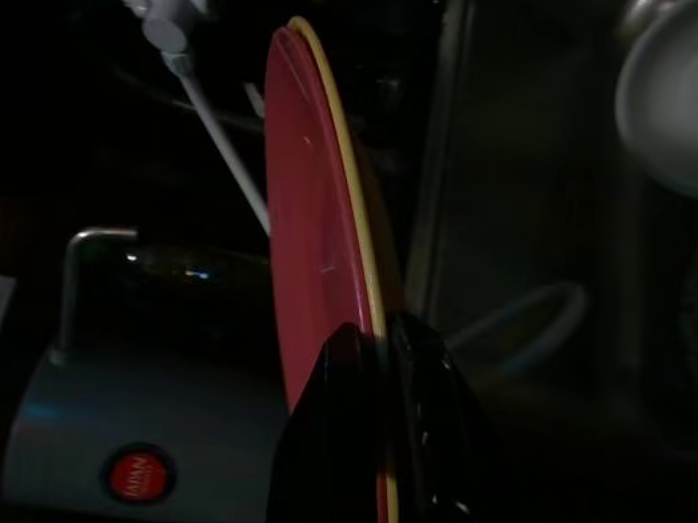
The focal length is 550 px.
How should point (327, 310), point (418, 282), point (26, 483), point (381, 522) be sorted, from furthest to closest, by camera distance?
point (418, 282), point (26, 483), point (327, 310), point (381, 522)

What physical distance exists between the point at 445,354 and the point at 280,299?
173mm

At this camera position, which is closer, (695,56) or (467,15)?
(695,56)

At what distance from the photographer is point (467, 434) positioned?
0.08m

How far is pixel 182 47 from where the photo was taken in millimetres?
340

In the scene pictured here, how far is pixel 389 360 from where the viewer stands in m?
0.09

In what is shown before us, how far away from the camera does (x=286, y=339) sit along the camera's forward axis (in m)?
0.25

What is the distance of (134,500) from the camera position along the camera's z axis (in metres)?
0.35

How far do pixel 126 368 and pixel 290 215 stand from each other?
21.3cm

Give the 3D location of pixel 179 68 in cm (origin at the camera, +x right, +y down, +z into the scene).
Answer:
(-11.1, -12.6, 35.3)

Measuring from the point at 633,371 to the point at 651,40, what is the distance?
243mm

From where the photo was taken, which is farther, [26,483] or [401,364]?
[26,483]

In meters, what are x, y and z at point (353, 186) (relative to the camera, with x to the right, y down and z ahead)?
(0.001, -0.015, 0.107)

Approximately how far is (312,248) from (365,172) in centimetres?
9.3

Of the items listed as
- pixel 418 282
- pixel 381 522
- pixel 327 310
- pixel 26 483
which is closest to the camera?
pixel 381 522

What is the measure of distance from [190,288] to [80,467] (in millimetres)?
155

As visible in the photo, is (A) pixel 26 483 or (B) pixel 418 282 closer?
(A) pixel 26 483

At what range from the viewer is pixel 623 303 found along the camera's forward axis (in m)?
0.45

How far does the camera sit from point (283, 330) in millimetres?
257

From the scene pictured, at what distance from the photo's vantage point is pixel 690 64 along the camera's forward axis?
1.298 ft

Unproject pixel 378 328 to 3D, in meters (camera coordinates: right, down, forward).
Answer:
(0.005, 0.012, 0.097)

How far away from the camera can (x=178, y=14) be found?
1.080 feet

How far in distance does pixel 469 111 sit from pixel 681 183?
0.620 ft
